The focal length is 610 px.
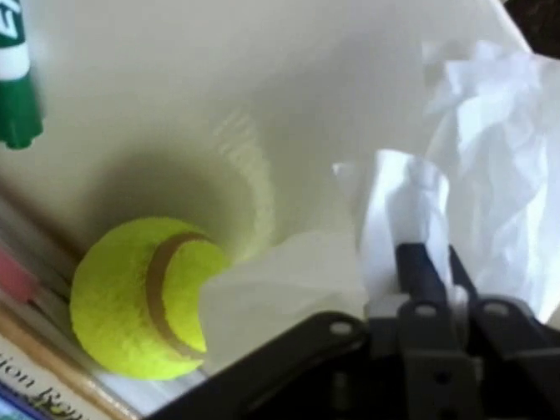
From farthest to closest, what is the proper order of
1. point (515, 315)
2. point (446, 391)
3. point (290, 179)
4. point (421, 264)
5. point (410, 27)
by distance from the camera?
point (290, 179)
point (410, 27)
point (421, 264)
point (515, 315)
point (446, 391)

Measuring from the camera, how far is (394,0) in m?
0.209

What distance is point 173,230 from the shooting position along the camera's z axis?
235 millimetres

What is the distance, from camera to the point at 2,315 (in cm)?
23.3

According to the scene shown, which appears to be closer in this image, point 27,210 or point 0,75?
point 0,75

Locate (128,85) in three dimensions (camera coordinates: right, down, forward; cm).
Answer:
(-5.7, -4.7, 23.5)

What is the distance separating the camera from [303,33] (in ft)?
0.716

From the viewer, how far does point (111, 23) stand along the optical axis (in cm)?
22.3

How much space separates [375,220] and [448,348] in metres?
0.057

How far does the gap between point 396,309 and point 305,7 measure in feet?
0.410

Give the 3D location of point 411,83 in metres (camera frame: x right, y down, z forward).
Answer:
(0.050, -0.047, 0.226)

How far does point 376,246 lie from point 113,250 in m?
0.108

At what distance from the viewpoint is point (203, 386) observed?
10.4cm

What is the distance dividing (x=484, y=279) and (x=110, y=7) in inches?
6.19

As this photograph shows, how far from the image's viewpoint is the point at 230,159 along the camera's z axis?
251 millimetres

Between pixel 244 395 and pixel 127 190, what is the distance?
0.580 ft

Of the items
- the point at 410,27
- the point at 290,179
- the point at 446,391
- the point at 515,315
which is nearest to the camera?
the point at 446,391

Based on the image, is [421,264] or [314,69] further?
[314,69]

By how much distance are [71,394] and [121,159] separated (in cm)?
9.6

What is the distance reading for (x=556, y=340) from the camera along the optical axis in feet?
0.378

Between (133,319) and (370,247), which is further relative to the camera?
(133,319)

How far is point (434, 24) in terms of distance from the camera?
8.37 inches

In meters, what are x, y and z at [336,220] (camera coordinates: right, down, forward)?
(0.025, 0.005, 0.265)
